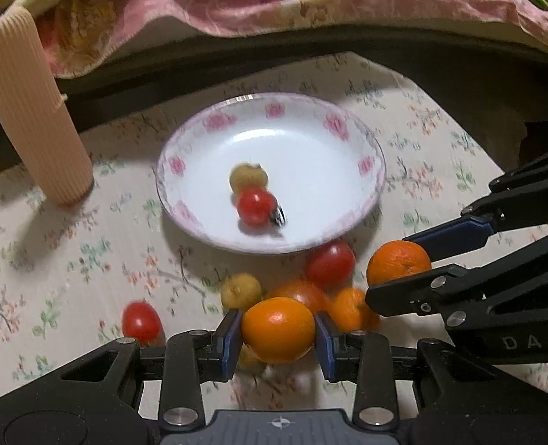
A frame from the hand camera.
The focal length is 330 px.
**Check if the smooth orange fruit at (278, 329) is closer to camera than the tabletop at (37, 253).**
Yes.

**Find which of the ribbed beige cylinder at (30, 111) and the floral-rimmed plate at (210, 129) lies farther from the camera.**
Probably the floral-rimmed plate.

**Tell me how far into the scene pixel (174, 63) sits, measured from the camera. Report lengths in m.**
Maybe 0.315 m.

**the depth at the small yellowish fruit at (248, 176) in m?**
Roughly 0.248 m.

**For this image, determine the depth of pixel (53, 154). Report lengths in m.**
Roughly 0.233 m.

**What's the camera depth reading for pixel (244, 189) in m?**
About 0.249 m.

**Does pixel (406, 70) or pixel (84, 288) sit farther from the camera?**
Pixel (406, 70) is further.

